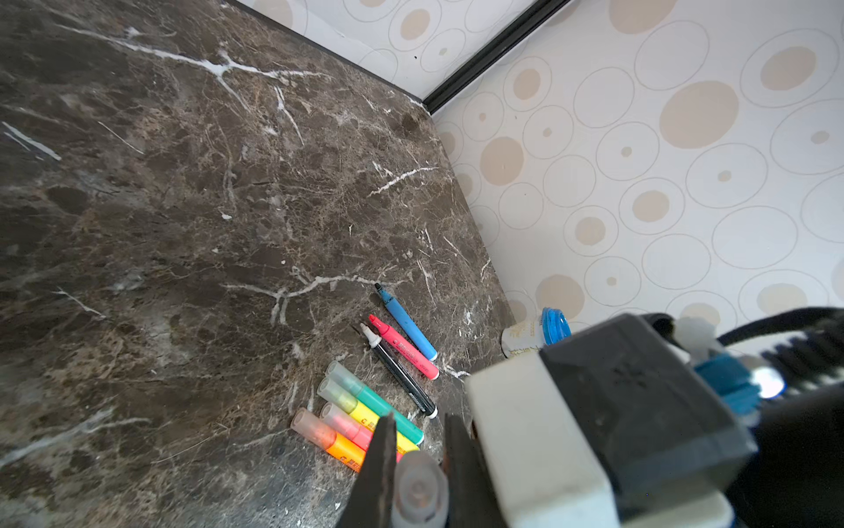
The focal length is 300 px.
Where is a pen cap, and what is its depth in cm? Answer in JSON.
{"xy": [418, 491], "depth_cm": 6.5}
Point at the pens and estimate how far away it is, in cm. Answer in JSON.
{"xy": [379, 404], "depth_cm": 28.5}
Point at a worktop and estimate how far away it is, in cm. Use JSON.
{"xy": [182, 228], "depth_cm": 21.9}
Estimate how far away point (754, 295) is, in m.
0.532
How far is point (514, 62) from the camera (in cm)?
66.4
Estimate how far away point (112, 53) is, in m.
0.222
